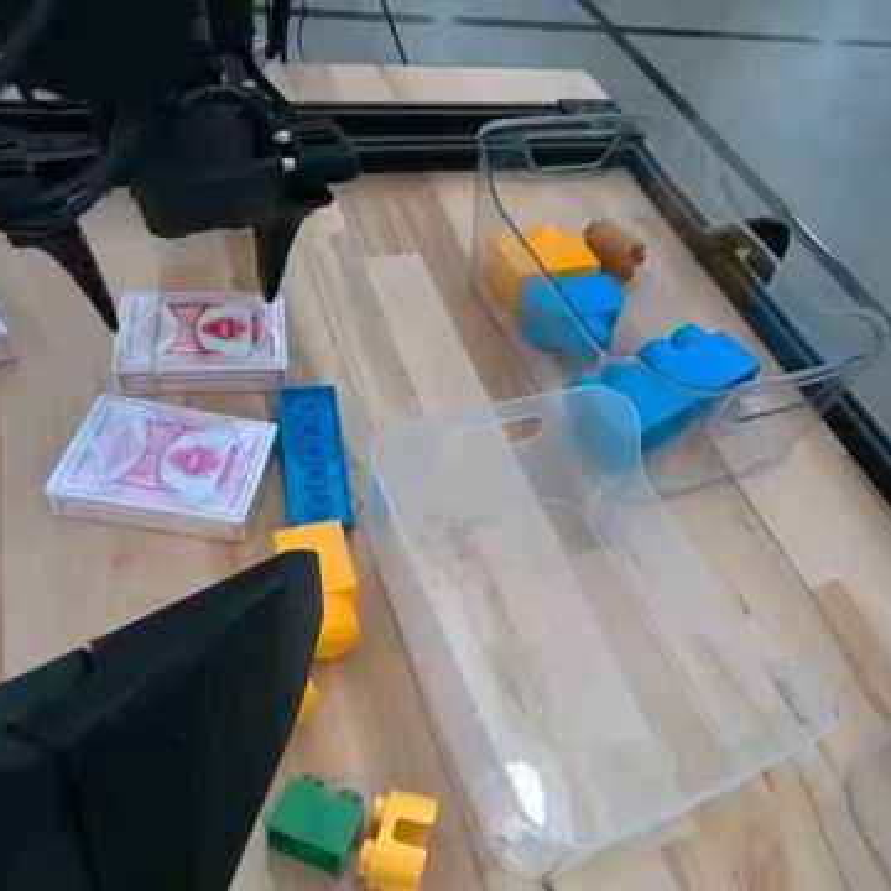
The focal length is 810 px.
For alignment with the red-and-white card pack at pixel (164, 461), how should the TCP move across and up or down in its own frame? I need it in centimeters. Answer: 19.9 centimeters left, 9.2 centimeters down
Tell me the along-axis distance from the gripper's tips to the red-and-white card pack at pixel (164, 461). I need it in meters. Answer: 0.279 meters
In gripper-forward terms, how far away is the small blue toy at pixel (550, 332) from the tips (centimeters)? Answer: 40.6 centimeters
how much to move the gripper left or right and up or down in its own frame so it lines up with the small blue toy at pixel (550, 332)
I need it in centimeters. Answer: 0.5 centimeters left, 5.5 centimeters down
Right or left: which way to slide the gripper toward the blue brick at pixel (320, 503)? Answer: left
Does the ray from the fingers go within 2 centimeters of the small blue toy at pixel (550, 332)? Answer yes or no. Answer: no
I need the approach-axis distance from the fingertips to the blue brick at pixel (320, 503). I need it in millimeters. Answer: 282 millimeters
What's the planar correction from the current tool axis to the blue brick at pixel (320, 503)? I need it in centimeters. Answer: 12.4 centimeters left, 11.6 centimeters down
